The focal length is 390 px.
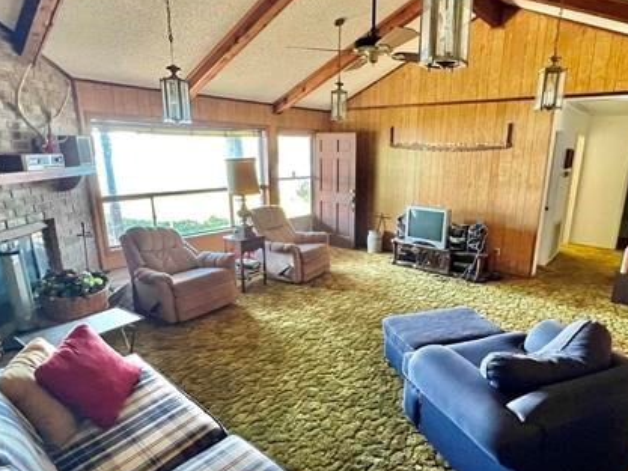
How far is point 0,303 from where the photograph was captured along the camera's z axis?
328 centimetres

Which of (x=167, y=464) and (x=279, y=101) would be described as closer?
(x=167, y=464)

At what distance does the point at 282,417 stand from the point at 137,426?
91cm

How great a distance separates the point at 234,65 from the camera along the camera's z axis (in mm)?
4825

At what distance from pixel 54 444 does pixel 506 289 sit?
4.43 metres

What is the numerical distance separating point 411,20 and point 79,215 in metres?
4.36

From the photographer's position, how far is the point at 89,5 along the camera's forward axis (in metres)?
3.34

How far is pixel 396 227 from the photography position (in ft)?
19.7

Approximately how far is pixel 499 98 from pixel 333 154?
2.70m

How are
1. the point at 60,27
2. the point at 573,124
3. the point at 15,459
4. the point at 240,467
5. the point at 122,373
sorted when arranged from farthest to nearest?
1. the point at 573,124
2. the point at 60,27
3. the point at 122,373
4. the point at 240,467
5. the point at 15,459

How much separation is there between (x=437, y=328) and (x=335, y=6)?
3.35 metres

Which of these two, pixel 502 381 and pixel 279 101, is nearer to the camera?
pixel 502 381

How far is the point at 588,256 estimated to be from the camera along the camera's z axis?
18.9 ft

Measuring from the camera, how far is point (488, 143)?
5.12 m

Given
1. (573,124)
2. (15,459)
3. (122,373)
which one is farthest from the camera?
(573,124)

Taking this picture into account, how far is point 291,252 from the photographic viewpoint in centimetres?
480

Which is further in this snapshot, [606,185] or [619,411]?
[606,185]

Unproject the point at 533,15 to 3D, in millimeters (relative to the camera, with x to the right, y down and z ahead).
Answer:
(2641, -2610, 4464)

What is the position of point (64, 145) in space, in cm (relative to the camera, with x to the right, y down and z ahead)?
(-226, -82, 390)

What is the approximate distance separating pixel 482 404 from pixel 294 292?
3173mm

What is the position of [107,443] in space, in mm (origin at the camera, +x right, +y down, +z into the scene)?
(-841, 869, 1690)

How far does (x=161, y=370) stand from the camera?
3.03 meters

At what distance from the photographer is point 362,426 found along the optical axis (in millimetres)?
2284
